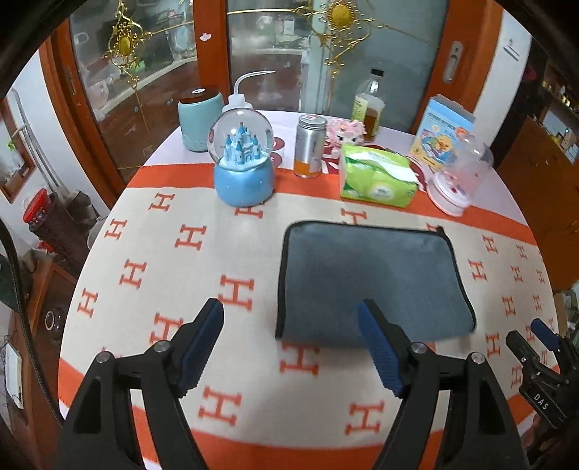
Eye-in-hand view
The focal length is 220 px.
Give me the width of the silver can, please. ~5.1 cm
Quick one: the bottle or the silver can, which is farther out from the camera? The bottle
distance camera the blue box ~39.4 cm
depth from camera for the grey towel ~28.9 cm
